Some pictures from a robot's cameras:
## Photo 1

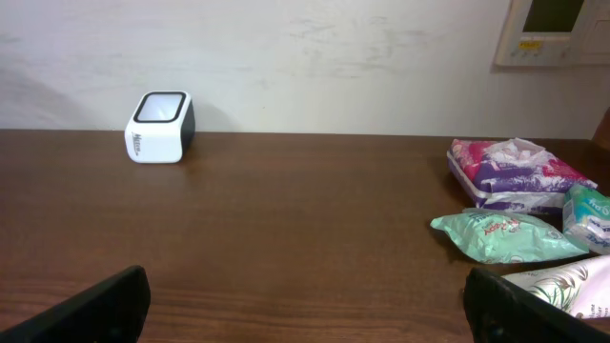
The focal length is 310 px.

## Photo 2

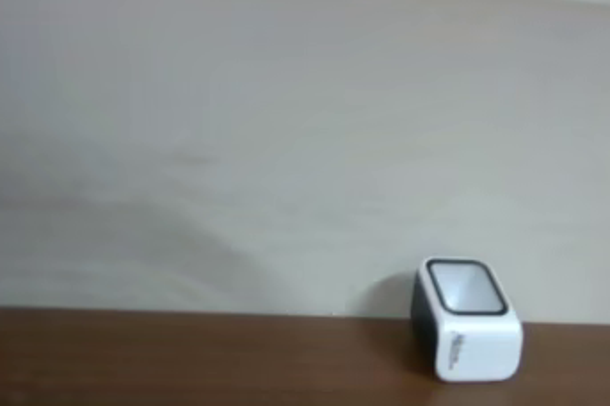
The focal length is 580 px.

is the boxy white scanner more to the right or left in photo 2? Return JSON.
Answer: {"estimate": "right"}
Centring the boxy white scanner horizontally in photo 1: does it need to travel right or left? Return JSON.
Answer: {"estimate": "right"}
